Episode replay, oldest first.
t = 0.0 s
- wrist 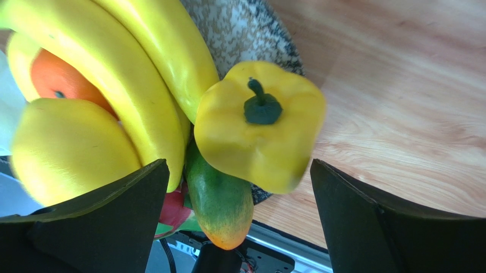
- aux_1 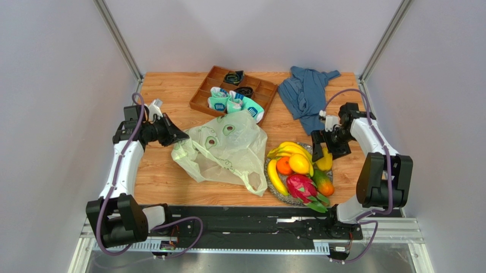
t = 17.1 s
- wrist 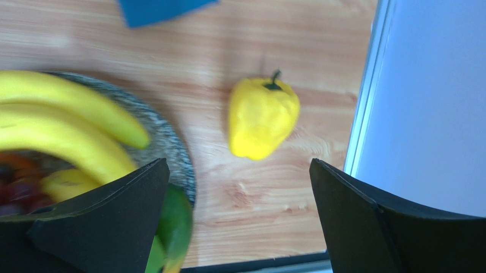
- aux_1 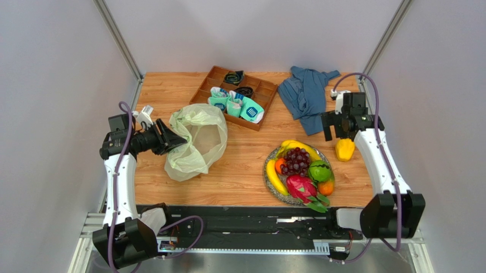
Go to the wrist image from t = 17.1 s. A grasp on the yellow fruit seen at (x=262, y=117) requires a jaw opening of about 7.4 cm.
